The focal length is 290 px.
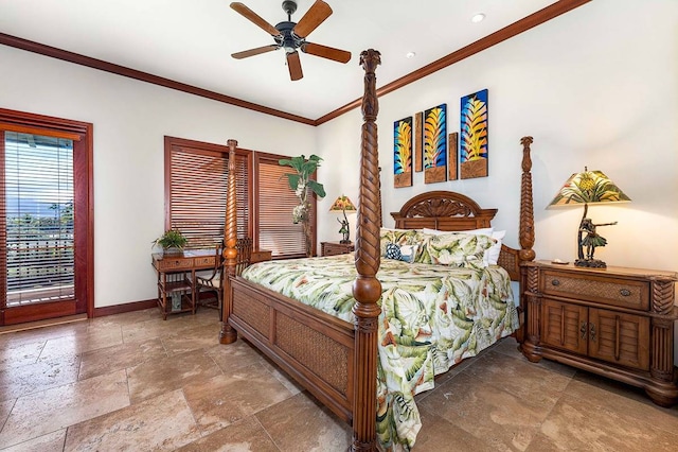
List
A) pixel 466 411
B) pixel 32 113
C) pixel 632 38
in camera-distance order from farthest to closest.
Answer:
pixel 32 113 → pixel 632 38 → pixel 466 411

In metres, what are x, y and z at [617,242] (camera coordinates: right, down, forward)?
(2.37, 0.14, 2.49)

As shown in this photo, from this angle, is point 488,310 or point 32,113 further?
point 32,113

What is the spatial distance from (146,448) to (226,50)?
12.3 feet

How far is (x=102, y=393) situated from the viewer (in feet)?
6.77

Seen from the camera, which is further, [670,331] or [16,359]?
[16,359]

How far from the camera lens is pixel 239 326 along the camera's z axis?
2777mm

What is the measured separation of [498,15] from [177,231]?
4.59m

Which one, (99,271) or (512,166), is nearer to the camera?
(512,166)

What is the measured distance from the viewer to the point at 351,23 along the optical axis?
2.98m

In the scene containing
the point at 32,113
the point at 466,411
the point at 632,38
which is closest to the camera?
the point at 466,411

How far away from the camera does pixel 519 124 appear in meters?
3.07

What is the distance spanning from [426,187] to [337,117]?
7.85 ft

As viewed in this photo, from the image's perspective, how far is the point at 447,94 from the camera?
366 cm

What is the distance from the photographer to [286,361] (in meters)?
2.11

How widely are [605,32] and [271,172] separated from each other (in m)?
4.53

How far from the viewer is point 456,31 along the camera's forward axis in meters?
3.12

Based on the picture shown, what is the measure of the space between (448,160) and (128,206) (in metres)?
4.21

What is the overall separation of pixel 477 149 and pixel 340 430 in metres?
3.10

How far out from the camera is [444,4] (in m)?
2.71

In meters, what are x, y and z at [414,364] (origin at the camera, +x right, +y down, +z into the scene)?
(0.42, 0.77, 1.62)

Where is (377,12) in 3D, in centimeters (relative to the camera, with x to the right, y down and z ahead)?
(37, -205, 281)

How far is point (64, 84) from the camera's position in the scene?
3504 millimetres
